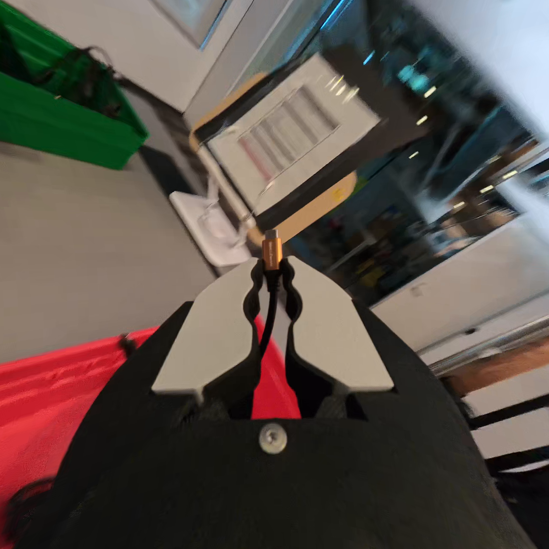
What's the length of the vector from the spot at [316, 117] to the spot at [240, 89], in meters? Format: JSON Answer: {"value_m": 0.187}
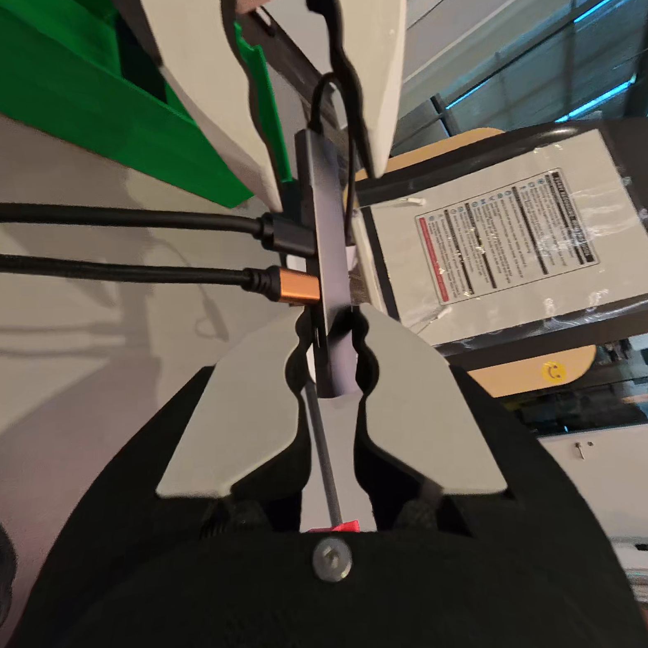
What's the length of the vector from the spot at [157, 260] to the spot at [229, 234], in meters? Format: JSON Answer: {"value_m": 0.120}
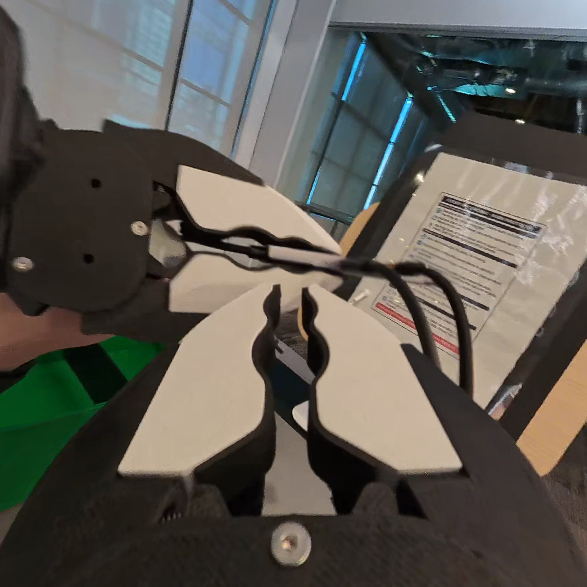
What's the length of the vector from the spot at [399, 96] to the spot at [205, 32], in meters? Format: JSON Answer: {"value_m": 3.274}
